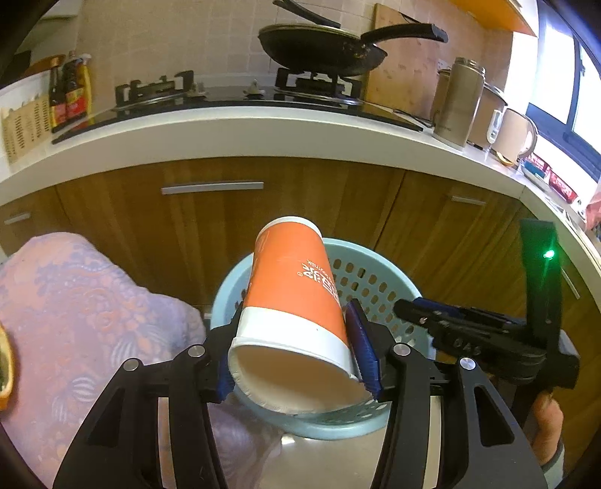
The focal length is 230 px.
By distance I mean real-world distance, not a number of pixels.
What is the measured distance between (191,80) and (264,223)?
0.41 meters

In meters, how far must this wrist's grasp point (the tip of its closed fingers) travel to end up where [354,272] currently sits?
0.24

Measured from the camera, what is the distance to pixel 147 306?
0.18 metres

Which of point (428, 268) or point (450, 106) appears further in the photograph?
point (428, 268)

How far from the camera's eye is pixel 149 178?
256 mm

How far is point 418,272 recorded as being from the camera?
0.56 metres

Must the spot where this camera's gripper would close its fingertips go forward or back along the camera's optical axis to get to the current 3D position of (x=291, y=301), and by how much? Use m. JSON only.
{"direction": "back", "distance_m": 0.038}

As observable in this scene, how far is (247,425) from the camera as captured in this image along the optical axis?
16.2 centimetres

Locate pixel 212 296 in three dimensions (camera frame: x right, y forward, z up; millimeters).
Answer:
(-187, 458, -100)

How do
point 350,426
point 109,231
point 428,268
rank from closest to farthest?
point 350,426
point 109,231
point 428,268

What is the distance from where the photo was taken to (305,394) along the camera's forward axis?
90 millimetres

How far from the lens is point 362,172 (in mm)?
324

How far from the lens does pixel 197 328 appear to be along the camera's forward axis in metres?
0.26

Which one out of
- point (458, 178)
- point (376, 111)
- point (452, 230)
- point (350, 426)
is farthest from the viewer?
point (452, 230)

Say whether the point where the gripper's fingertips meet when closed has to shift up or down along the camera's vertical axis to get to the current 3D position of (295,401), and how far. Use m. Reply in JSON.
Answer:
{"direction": "down", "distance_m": 0.036}

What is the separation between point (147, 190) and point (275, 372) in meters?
0.31

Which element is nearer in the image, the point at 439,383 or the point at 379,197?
the point at 439,383

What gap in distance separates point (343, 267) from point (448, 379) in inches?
11.73

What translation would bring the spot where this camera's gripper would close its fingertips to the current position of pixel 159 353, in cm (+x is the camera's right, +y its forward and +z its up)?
(-11.0, 1.2, -4.6)

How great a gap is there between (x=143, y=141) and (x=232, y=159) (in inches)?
4.77

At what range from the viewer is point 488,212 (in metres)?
0.45

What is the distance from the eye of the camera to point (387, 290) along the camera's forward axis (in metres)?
0.33

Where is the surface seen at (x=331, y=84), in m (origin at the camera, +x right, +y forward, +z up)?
(0.070, 0.422, 0.370)

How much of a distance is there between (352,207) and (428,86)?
778mm

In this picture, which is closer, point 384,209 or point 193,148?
point 193,148

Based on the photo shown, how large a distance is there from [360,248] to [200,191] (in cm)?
24.6

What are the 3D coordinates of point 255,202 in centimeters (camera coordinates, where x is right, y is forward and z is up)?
(-6.6, 32.8, 6.7)
